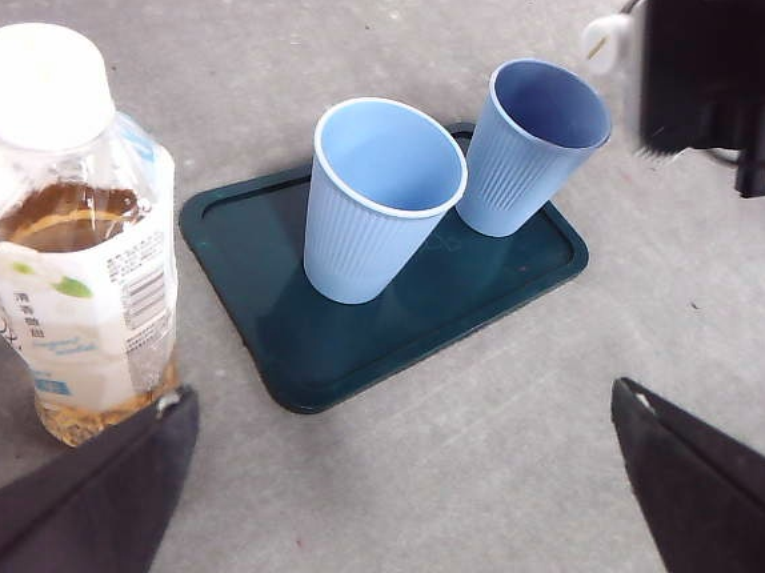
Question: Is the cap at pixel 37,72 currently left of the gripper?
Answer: Yep

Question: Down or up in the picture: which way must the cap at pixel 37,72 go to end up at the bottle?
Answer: Down

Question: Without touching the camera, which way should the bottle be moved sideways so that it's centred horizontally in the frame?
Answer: Right

